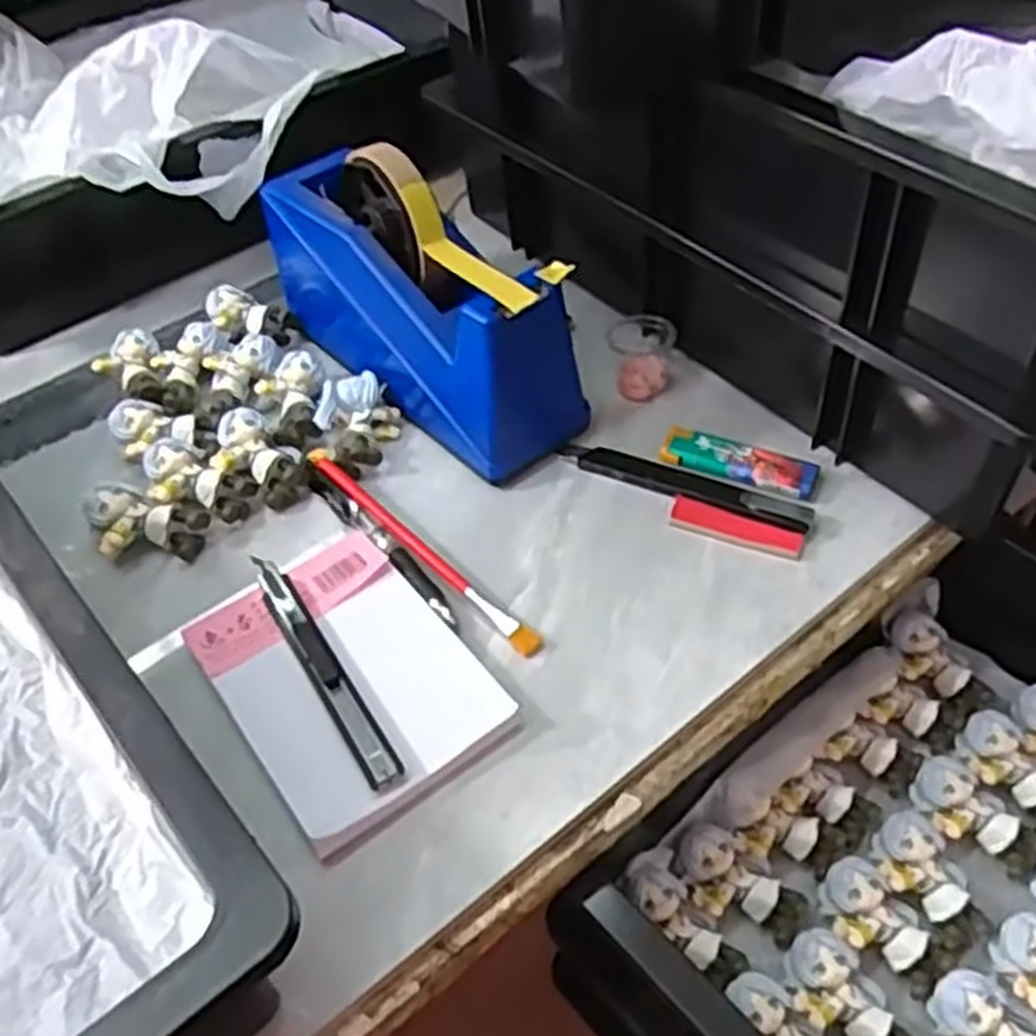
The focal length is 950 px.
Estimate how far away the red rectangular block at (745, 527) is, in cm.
46.1
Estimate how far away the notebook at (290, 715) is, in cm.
41.3
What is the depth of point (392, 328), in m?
0.478
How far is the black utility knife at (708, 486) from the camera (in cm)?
47.8
